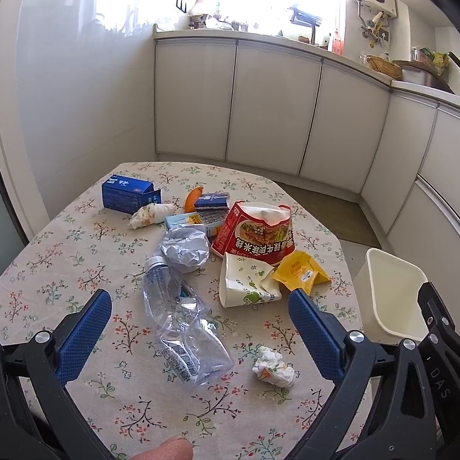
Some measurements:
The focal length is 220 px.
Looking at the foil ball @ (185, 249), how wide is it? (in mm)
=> 70 millimeters
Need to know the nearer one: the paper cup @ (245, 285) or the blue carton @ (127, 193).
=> The paper cup
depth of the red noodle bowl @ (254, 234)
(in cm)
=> 30.5 centimeters
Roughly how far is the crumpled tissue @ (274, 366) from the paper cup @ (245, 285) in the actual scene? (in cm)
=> 11.4 centimeters
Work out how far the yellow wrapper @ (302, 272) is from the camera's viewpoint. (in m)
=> 0.311 meters
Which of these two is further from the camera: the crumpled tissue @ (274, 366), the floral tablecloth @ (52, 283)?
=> The floral tablecloth
